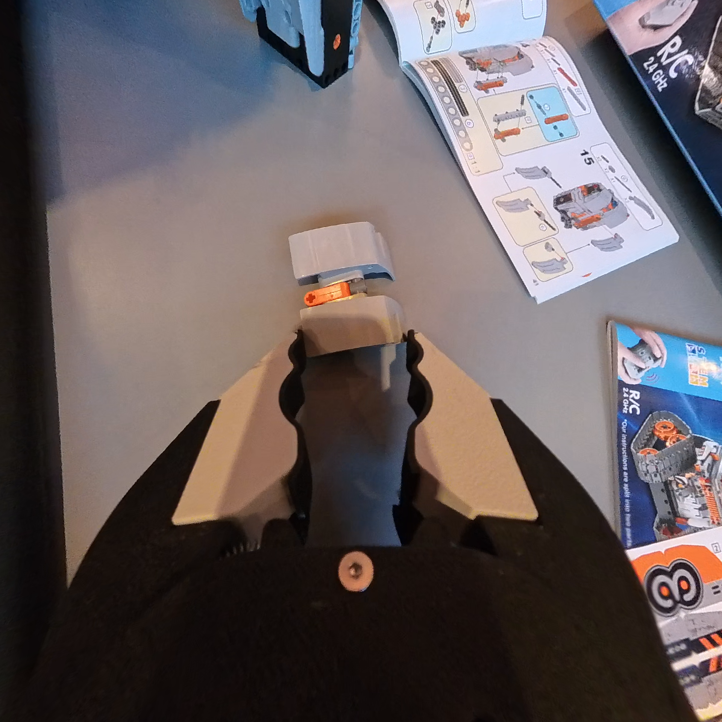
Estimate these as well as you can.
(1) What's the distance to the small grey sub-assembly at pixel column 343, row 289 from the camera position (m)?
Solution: 0.149 m.
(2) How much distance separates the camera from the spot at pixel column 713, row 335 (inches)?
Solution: 7.5 in.
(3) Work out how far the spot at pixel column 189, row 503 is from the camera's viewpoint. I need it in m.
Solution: 0.064 m.
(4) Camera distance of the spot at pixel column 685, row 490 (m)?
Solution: 0.162 m.
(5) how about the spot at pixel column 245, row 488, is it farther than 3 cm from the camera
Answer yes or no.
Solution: Yes.
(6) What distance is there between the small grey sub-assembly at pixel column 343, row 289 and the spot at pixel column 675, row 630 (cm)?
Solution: 22.8 cm.
